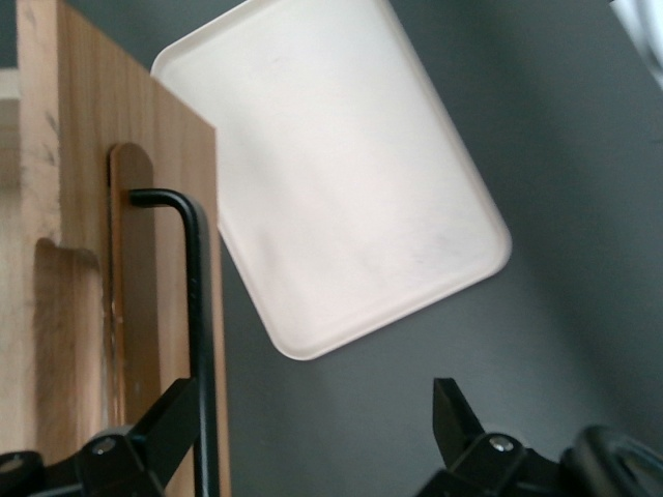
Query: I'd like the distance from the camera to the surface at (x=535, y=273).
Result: Depth: 41.2 cm.
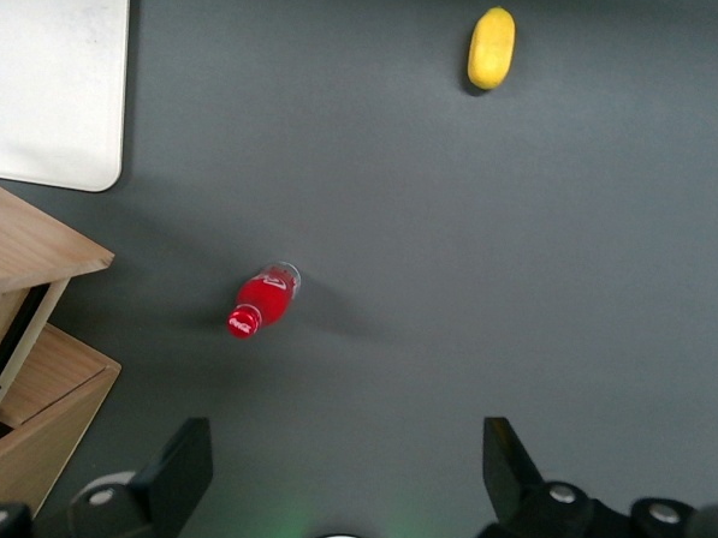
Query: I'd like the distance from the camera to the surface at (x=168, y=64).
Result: Depth: 56.3 cm.
